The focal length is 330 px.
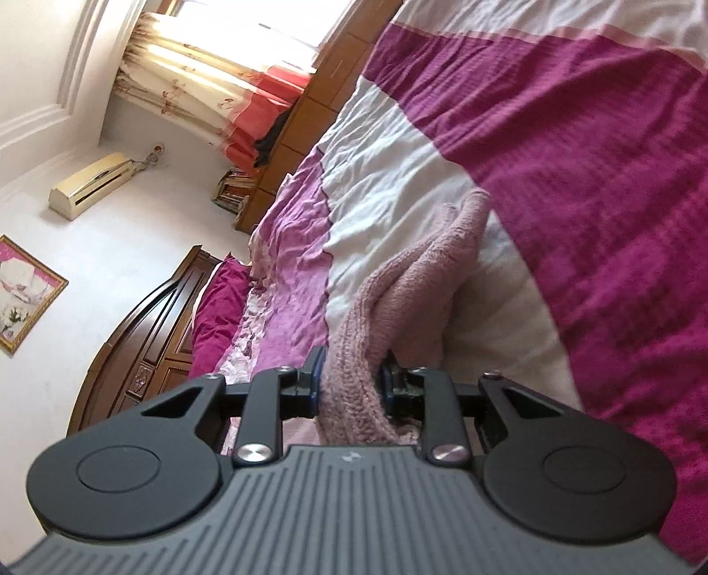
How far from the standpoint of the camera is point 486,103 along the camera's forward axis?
0.931 ft

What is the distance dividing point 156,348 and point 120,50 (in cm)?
243.0

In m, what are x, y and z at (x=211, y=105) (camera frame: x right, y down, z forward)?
(-1.049, -1.262, 2.051)

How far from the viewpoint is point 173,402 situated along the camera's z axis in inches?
2.84

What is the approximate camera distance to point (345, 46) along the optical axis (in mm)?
1700

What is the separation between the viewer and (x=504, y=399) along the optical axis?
0.07 meters

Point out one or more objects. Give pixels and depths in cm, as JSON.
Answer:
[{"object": "dark wooden headboard", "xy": [146, 327], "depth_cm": 139.1}, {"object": "wall air conditioner", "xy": [88, 183], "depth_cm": 160.9}]

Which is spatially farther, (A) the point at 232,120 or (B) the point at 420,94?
(A) the point at 232,120

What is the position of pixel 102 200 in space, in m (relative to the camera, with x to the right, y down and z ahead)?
(-1.781, -0.537, 1.800)

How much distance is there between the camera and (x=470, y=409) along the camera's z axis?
0.275 ft

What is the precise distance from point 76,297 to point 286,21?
7.793ft

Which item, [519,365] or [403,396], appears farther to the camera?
[519,365]

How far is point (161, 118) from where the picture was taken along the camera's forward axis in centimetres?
220.5

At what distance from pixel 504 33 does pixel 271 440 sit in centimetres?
44.4

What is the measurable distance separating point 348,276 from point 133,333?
139.8 cm

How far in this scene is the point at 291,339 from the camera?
23.72 inches

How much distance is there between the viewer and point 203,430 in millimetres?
64

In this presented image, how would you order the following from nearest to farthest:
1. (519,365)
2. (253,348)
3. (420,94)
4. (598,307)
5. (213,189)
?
(598,307), (519,365), (420,94), (253,348), (213,189)
